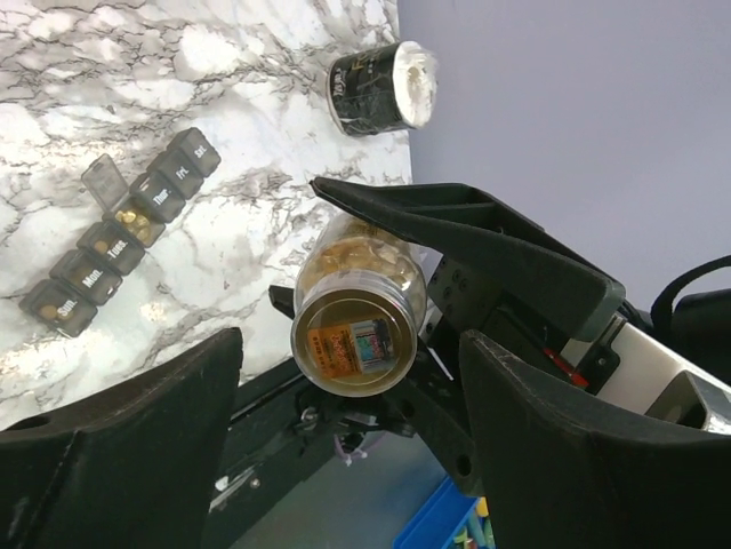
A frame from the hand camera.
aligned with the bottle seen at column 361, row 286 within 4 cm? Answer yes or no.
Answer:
yes
